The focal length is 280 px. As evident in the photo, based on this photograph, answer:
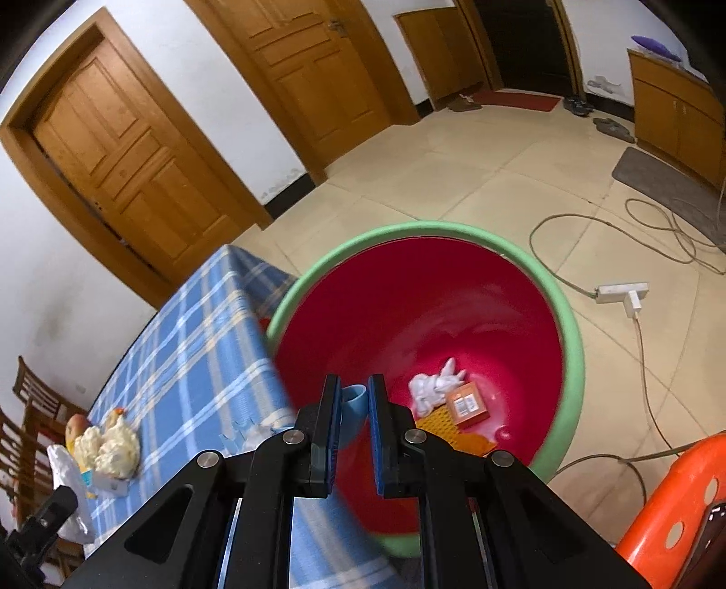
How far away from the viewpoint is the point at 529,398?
0.873 ft

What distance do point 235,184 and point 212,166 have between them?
18.5 cm

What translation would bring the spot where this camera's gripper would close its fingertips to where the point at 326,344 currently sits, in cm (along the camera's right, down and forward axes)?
(-3.3, -0.1, 16.0)

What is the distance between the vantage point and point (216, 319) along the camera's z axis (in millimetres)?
258

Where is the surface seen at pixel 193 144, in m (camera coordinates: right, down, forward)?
(-0.916, -0.926, 1.173)

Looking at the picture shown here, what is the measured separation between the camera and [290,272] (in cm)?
126.3

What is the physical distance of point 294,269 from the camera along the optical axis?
125.6 cm

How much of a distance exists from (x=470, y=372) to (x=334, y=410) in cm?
31.4

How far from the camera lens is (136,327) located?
4.897 feet

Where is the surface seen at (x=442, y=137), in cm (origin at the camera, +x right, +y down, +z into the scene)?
(52.7, -106.5, 144.0)

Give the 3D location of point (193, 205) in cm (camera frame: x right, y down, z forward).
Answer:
(-108.0, -68.8, 152.8)

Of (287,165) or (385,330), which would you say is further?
(287,165)

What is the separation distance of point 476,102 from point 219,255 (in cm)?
219.3

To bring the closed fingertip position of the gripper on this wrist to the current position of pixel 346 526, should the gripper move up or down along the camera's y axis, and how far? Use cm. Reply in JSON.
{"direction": "down", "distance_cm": 7.0}

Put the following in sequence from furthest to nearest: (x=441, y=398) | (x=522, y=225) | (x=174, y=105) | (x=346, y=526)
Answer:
(x=174, y=105) → (x=522, y=225) → (x=441, y=398) → (x=346, y=526)

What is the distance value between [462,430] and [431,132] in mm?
1833

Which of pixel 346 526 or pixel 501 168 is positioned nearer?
pixel 346 526

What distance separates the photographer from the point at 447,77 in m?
1.572

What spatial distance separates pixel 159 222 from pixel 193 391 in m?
1.842

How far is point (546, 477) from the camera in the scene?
8.9 cm

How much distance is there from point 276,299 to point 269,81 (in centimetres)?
174.1

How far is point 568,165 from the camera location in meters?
0.880

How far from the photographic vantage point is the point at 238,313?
24.3cm

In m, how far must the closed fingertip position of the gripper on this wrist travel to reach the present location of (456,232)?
0.145

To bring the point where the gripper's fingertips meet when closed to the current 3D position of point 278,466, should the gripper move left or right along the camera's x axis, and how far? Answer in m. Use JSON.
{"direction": "left", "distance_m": 0.022}

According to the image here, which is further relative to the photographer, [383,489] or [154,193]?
[154,193]

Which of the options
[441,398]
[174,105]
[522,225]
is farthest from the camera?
[174,105]
